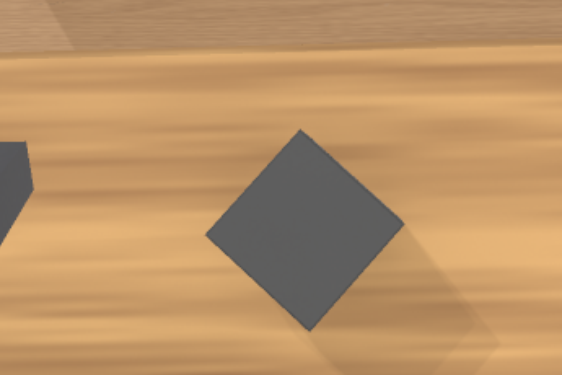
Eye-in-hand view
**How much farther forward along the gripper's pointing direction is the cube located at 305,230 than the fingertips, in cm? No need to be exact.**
approx. 2 centimetres

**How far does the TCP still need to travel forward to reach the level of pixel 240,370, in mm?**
approx. 29 millimetres

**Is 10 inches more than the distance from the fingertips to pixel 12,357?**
yes

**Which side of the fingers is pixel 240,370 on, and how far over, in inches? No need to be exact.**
left 1 inch

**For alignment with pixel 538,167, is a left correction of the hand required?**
no

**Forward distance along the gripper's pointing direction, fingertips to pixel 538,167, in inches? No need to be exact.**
approx. 2 inches

